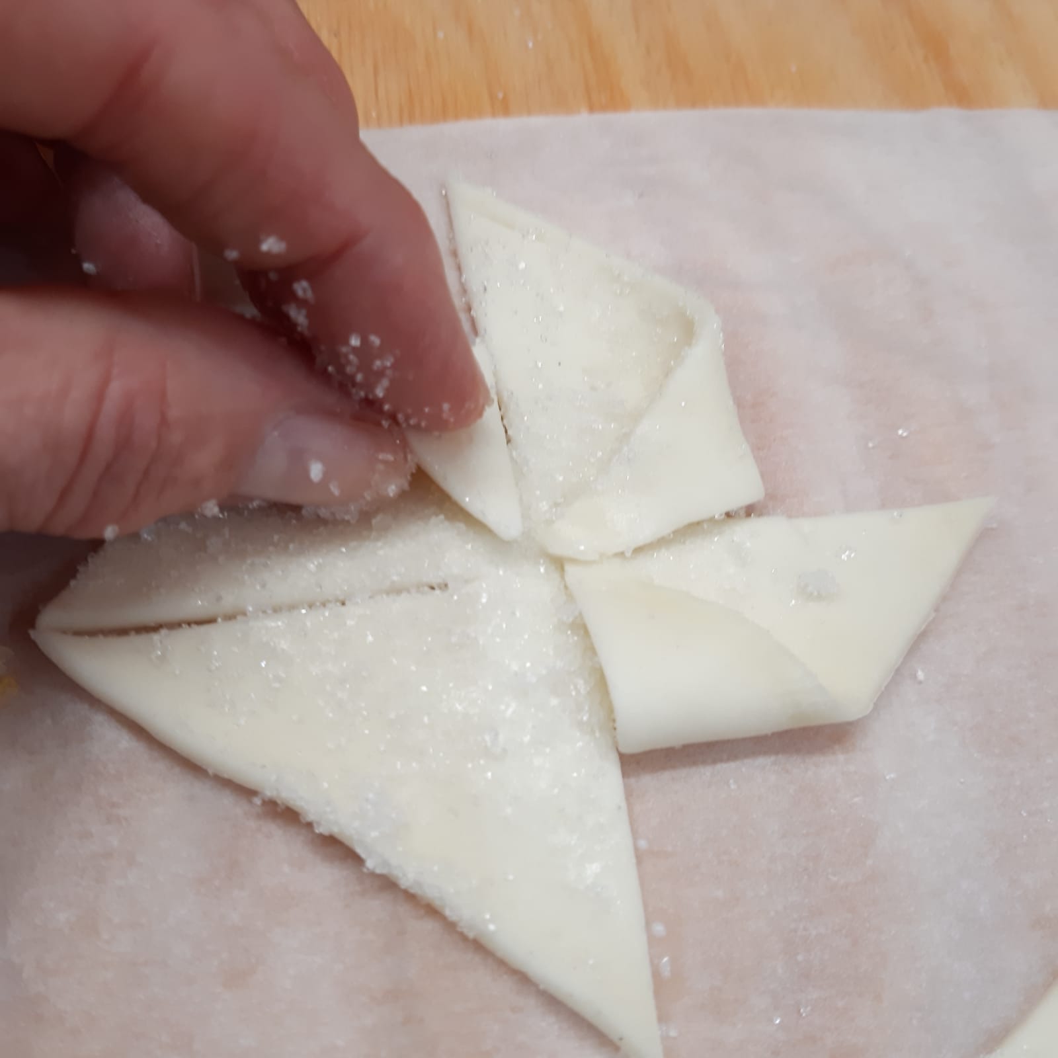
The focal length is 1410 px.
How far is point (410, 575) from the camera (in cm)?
14.5
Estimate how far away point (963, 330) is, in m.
0.172
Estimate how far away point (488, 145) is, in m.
0.173
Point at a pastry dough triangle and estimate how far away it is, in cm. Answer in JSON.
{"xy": [422, 747], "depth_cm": 13.8}
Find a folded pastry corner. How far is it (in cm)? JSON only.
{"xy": [766, 620], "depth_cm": 14.6}
